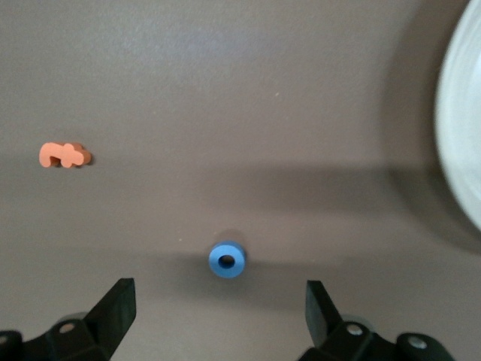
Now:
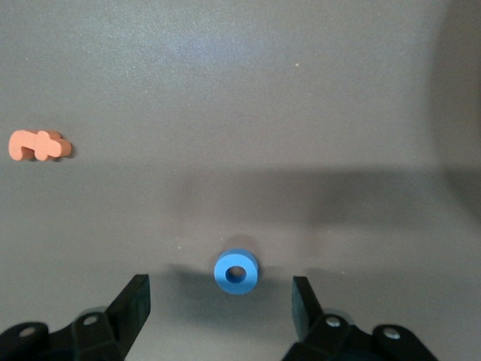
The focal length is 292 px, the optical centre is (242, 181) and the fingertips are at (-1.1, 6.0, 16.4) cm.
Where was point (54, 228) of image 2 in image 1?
[74, 223]
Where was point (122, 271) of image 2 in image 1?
[131, 258]
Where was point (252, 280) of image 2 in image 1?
[240, 266]
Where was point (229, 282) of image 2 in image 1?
[220, 267]
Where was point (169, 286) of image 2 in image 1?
[170, 272]
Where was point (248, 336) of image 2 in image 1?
[237, 312]
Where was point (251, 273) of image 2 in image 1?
[239, 261]
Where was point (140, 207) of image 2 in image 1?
[148, 204]
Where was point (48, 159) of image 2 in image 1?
[72, 166]
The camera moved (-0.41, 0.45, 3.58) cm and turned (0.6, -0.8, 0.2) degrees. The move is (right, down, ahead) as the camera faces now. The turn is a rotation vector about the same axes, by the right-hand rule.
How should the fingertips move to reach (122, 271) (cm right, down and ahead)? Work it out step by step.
Same point in image 1: (131, 258)
Lens distortion: small
With the camera's turn undone = (131, 258) rotated by (-0.6, 0.8, -0.2) degrees = (136, 261)
Disparity in x = 136 - 122 = 14 px
Pixels from centre = 136 - 242 = -106 px
Depth = (focal length × move right - pixels from centre × move ahead) / disparity = (292 × (-0.41) - (-106) × 3.58) / 14 = (-119.72 - (-379.48)) / 14 = 259.76 / 14 = 18.6 cm
Right of the camera = (x - centre x) × depth / focal length = (122 - 242) × 18.6 / 292 = -7.6 cm
Down from the camera = (y - centre y) × depth / focal length = (271 - 181) × 18.6 / 292 = 5.7 cm
From the fingertips = (right, down, depth) - fingertips = (-7.6, 5.7, 18.6) - (-1.1, 6.0, 16.4) = (-6.5, -0.3, 2.2) cm
Between the fingers? no
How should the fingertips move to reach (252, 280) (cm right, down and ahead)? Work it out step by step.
Same point in image 1: (240, 266)
Lens distortion: small
With the camera's turn undone = (240, 266) rotated by (-0.6, 0.8, -0.2) degrees = (244, 269)
Disparity in y = 269 - 280 = -11 px
Pixels from centre = 269 - 181 = 88 px
Depth = (focal length × move down - pixels from centre × move ahead) / disparity = (292 × 0.45 - 88 × 3.58) / (-11) = (131.4 - 315.04) / (-11) = -183.64 / (-11) = 16.7 cm
Right of the camera = (x - centre x) × depth / focal length = (252 - 242) × 16.7 / 292 = 0.6 cm
Down from the camera = (y - centre y) × depth / focal length = (280 - 181) × 16.7 / 292 = 5.7 cm
From the fingertips = (right, down, depth) - fingertips = (0.6, 5.7, 16.7) - (-1.1, 6.0, 16.4) = (1.7, -0.3, 0.3) cm
Between the fingers? yes
